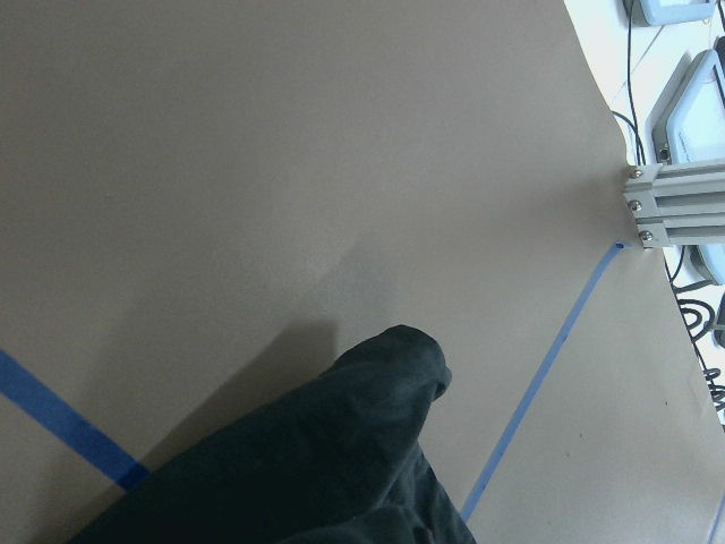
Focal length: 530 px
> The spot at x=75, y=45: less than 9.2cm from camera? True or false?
false
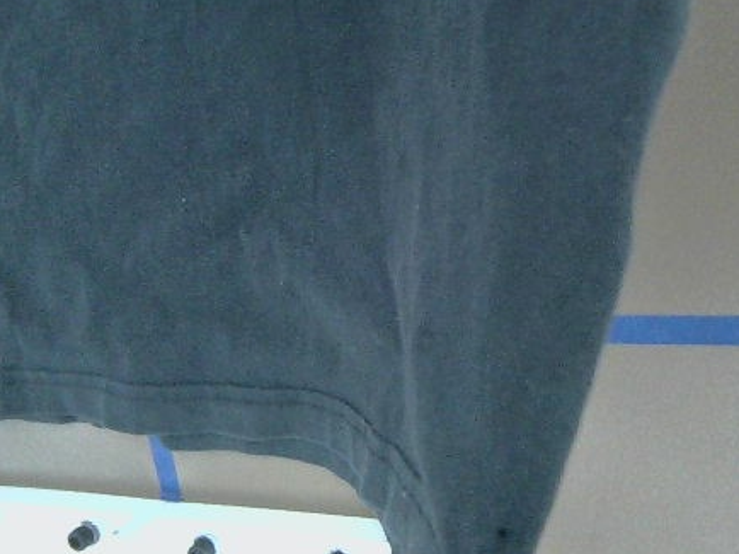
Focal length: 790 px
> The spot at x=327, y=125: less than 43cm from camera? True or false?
true
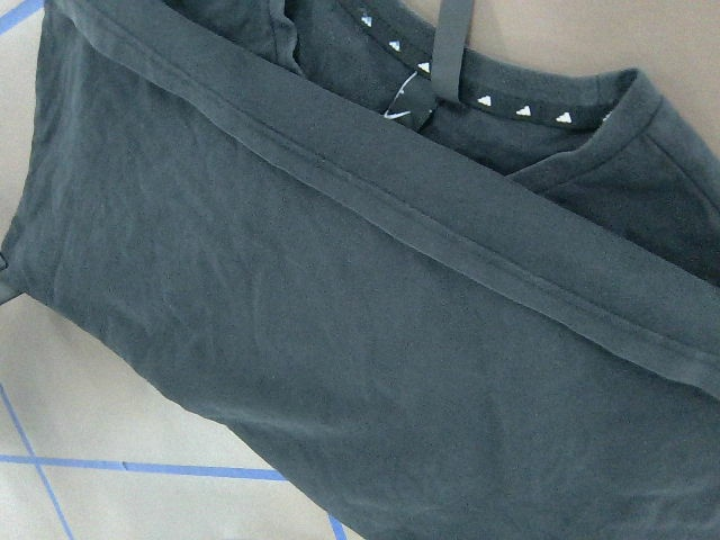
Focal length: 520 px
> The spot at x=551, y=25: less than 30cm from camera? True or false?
true
